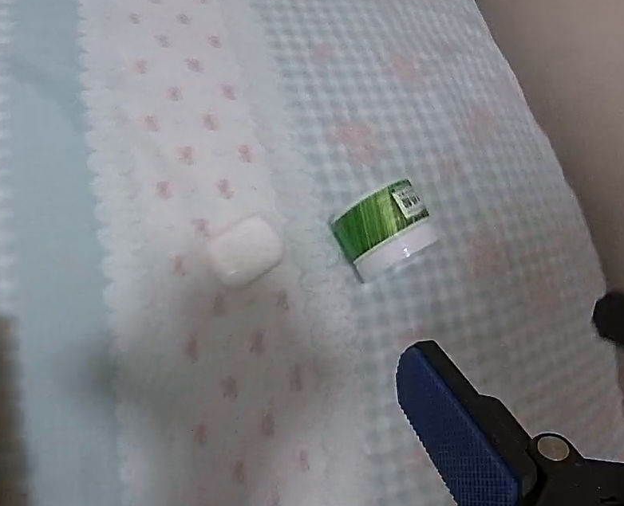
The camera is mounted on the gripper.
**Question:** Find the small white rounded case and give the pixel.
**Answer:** column 245, row 251

